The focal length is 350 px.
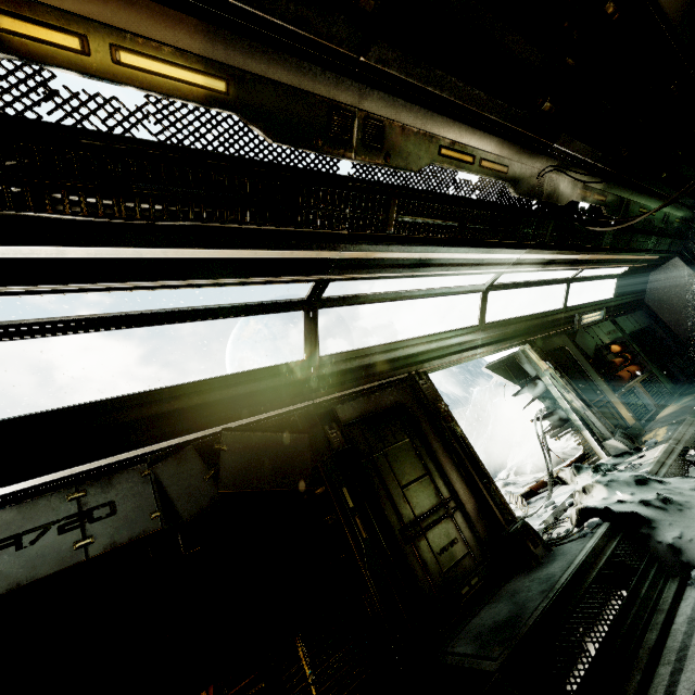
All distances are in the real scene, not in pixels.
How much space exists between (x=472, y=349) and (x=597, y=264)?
456cm

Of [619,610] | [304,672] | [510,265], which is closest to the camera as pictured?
[304,672]

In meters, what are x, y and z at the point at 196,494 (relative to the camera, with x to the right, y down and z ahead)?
(-1.39, 1.35, 3.20)

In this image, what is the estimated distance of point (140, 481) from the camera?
308 cm

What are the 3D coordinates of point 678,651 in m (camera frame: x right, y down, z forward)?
(2.51, 2.30, 2.64)

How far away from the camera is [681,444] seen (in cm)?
592

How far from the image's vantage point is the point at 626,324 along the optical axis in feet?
36.2

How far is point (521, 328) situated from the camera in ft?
23.8

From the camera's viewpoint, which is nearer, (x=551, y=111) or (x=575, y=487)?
(x=551, y=111)

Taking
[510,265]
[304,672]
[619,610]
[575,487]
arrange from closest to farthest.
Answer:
[304,672], [619,610], [510,265], [575,487]

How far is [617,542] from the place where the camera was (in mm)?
3881

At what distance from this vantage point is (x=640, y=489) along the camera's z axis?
4.53m

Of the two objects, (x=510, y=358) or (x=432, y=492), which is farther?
(x=510, y=358)

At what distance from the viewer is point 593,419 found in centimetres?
675

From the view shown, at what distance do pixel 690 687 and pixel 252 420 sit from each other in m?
3.94

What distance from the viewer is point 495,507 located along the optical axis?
14.5 feet

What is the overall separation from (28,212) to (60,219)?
14 cm

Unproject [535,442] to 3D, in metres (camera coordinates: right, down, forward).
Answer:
(9.45, 4.77, 17.44)

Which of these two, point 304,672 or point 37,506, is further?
point 304,672

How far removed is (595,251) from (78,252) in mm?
8559

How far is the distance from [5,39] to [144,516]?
3.19 m

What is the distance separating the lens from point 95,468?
2967mm

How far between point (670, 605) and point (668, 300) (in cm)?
1299
